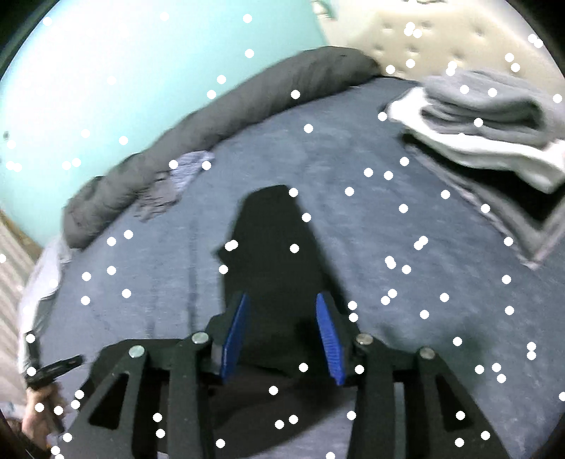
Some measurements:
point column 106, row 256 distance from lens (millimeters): 623
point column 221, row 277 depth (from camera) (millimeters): 341
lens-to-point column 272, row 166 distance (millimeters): 523
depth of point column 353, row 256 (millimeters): 289
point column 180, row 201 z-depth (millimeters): 612
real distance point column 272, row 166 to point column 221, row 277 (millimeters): 317
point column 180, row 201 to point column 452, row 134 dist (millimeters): 686
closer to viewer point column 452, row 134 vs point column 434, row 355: point column 434, row 355
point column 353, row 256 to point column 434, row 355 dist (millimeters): 234
